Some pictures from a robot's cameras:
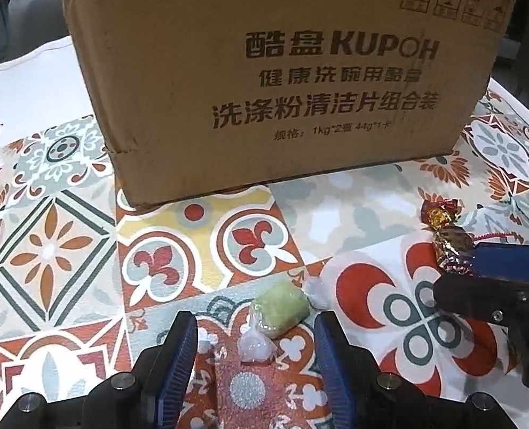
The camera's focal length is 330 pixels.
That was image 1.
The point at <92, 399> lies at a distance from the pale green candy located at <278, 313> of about 8.7 cm.
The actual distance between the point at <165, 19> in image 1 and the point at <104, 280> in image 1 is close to 12.6 cm.
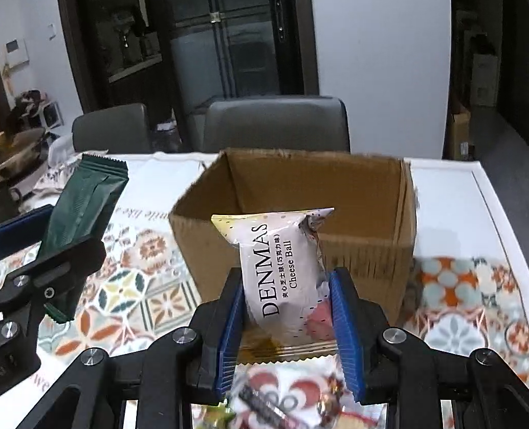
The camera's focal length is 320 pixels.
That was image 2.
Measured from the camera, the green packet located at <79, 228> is 13.9 cm away.
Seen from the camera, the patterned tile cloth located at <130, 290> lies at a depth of 43.9 cm.
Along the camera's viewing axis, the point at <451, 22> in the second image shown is 95.2 cm out.
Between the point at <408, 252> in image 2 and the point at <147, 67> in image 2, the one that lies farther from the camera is the point at <147, 67> in image 2.
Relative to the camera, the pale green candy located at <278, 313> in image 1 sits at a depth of 13.7 cm.
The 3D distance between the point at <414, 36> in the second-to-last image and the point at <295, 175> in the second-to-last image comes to 10.7 cm.
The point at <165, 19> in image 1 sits 10.2 cm from the camera.
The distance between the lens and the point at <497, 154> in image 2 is 190.1 cm.
